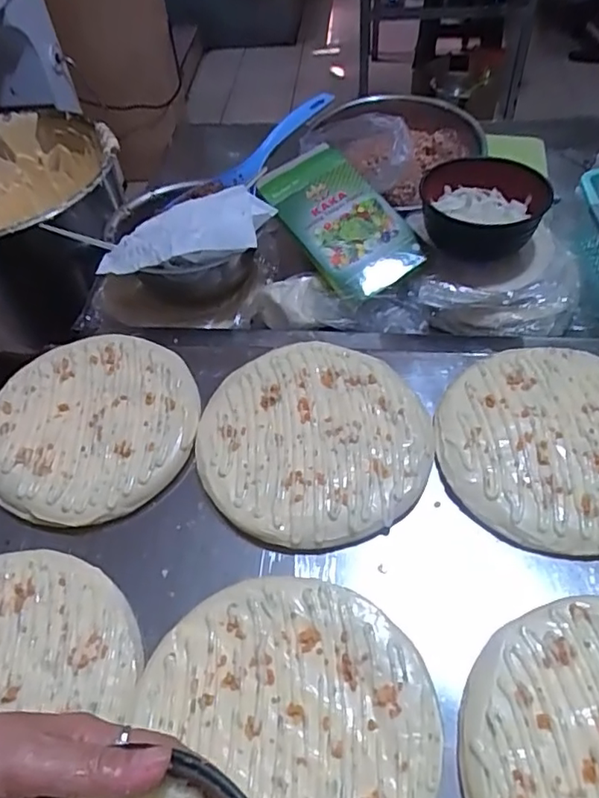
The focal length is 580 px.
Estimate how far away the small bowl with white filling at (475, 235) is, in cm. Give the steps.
Edges: (421, 201), (553, 201)
Real size ≈ 15.3 cm
Size in the image = 553 − 421 = 132 px
Depth = focal length × real size / size in the image = 580 × 15.3 / 132 = 67.2 cm
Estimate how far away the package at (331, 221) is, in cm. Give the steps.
Edges: (293, 159), (390, 286)
Real size ≈ 19.2 cm
Size in the image = √((390 − 293)² + (286 − 159)²) = 160 px
Depth = focal length × real size / size in the image = 580 × 19.2 / 160 = 69.6 cm
